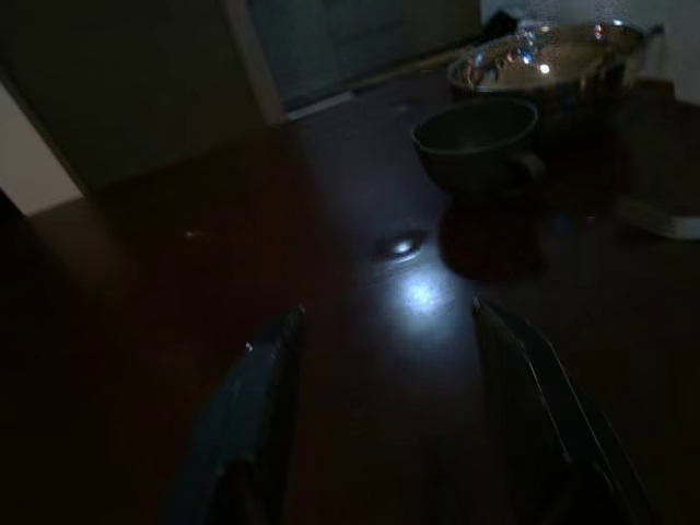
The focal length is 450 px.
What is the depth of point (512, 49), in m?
0.472
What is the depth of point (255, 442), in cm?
6.6
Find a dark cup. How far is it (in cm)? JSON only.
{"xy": [497, 158], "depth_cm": 32.4}
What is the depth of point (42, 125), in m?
0.920
